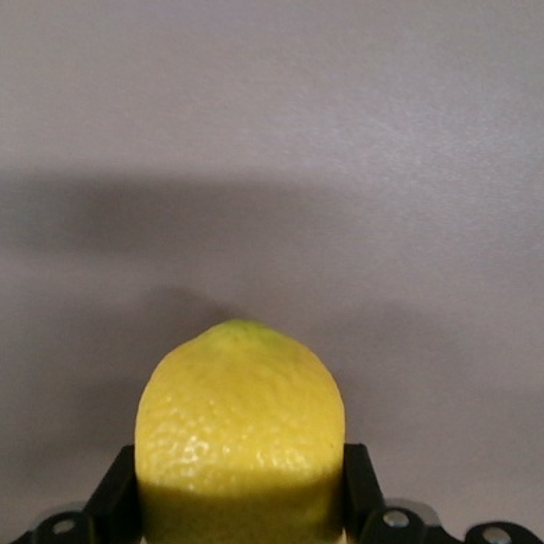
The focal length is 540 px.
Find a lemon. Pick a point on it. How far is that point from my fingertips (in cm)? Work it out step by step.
Where the fingertips would meet: at (244, 466), depth ≈ 16.4 cm
Lemon: at (241, 411), depth ≈ 12.5 cm
Ahead = object depth - fingertip depth = 12.5 - 16.4 = -3.9 cm
Right of the fingertips ≈ 0.2 cm
Down from the fingertips ≈ -2.7 cm
Total distance = √(ahead² + right² + down²) = √((-3.9)² + 0.2² + (-2.7)²) = 4.7 cm
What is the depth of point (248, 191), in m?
0.201
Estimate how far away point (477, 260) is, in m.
0.205
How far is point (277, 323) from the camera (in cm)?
21.0
